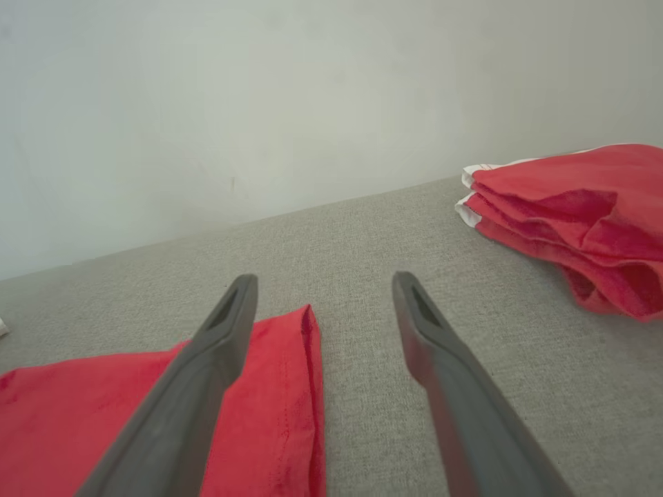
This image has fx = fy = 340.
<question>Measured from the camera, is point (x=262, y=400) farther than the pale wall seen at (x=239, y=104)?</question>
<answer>no</answer>
